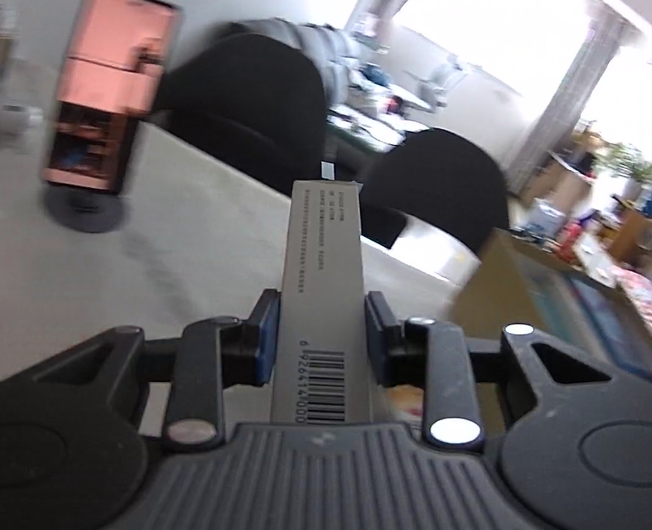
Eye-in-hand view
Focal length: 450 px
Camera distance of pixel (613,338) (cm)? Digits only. 41.3
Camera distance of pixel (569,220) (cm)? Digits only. 390.7
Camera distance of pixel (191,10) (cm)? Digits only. 99.9
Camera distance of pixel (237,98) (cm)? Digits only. 112.5
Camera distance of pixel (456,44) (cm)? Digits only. 424.2
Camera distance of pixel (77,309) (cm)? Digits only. 29.1
